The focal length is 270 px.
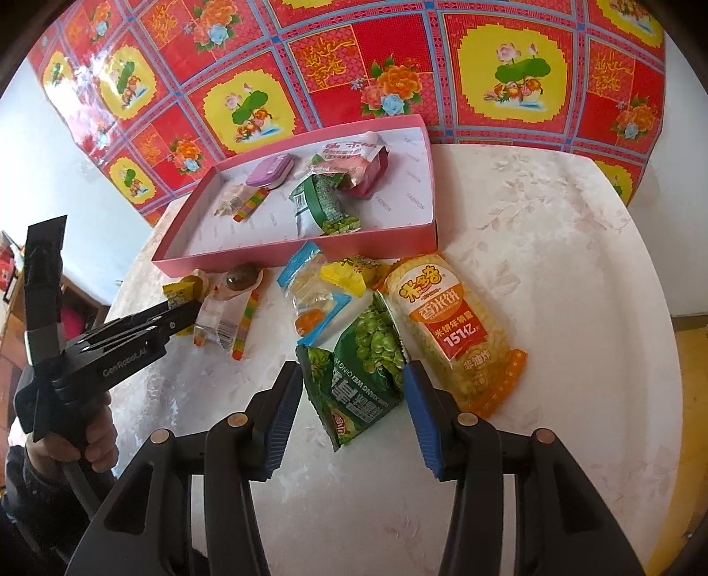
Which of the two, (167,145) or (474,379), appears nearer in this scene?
(474,379)

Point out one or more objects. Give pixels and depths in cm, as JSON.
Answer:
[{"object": "green pea bag", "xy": [363, 377], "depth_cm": 12.0}, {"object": "pink tray", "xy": [283, 255], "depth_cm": 19.3}, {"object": "orange rice-cracker bag", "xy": [447, 324], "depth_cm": 13.0}]

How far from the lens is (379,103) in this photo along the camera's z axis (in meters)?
0.229

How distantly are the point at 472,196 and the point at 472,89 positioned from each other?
12.3 cm

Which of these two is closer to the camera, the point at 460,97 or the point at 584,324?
the point at 584,324

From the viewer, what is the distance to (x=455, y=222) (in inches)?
7.41

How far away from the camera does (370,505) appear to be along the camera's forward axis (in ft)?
0.363

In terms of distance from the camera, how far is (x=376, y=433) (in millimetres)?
131

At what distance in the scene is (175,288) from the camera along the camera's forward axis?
20.4 cm

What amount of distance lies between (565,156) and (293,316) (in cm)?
31.8

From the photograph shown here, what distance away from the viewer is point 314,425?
0.466ft

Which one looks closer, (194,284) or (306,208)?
(306,208)

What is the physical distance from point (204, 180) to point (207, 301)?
0.699 ft

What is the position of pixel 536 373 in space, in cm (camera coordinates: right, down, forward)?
(10.0, 4.2, 12.0)

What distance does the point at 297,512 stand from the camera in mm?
116

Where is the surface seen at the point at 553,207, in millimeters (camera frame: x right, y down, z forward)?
(160, -72, 168)

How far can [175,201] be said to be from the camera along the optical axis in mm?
370

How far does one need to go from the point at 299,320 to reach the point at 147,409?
176 millimetres
